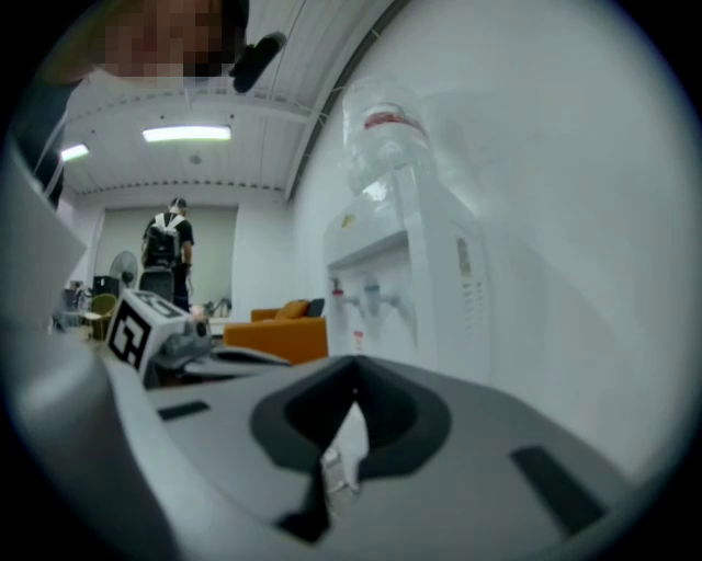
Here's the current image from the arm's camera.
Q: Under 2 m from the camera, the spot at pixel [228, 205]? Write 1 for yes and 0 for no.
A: 0
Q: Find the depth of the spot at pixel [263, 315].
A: 2.15 m
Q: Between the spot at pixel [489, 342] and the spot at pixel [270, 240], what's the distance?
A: 3.32 m
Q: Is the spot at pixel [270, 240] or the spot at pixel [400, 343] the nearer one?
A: The spot at pixel [400, 343]
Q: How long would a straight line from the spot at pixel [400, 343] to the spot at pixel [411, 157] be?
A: 0.38 m
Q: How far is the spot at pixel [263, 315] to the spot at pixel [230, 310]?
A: 0.98 m
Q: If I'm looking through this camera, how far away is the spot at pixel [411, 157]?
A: 0.31 m
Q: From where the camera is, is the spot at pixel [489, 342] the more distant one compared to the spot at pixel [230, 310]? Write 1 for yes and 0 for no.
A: 0
